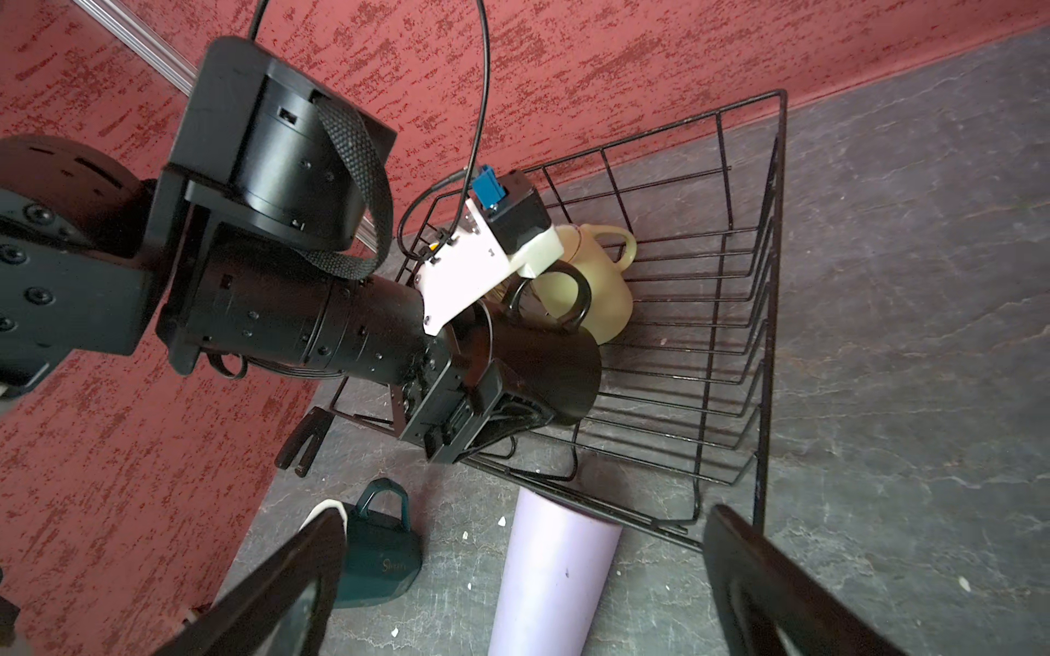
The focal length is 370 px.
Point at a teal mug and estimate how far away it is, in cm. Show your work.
Location: (380, 556)
Endpoints: (364, 489), (383, 603)
Size in pixels = sqrt((383 - 364)**2 + (603 - 489)**2) = 116 px
Physical size ~ 11.0 cm
Depth = focal length * physical size / size in pixels = 370 * 11.0 / 116 = 35.1 cm
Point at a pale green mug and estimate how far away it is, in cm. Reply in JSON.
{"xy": [604, 283], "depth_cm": 34.5}
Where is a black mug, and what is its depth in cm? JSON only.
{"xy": [548, 363], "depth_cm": 25.3}
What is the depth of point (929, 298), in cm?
28.0
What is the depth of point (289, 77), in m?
0.14
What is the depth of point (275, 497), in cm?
62.6
